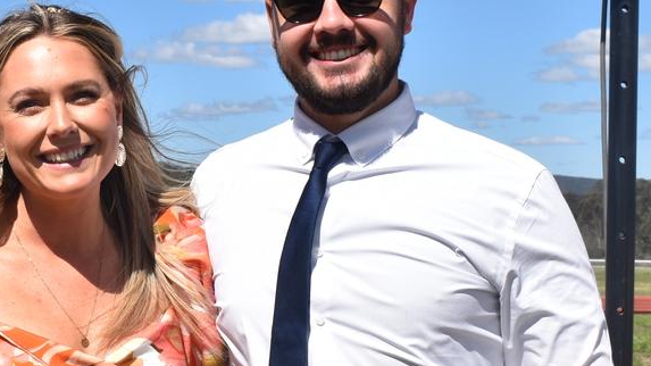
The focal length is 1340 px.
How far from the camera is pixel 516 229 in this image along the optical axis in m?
2.16

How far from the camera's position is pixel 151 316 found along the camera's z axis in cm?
228

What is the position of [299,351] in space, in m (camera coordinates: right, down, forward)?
(-0.04, 0.27, 2.14)

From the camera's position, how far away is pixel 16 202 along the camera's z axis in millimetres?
2386

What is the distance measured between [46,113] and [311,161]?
0.46 metres

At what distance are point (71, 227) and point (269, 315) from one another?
416 mm

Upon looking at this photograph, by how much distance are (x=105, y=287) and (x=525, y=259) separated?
2.41ft

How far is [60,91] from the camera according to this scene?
225 centimetres

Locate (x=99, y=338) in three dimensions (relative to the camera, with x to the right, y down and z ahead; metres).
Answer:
(-0.38, 0.26, 2.22)

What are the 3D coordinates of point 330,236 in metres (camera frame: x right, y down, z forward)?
(0.01, 0.09, 2.23)

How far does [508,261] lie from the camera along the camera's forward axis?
2153 mm

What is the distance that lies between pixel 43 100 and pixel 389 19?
60 centimetres

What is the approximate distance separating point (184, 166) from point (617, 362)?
2.91 feet

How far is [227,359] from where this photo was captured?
2325 millimetres

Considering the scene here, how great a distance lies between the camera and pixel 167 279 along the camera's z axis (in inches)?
91.9

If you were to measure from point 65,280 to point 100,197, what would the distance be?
0.24 metres

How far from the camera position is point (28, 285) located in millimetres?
2261

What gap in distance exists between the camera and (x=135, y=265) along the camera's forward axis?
239 centimetres
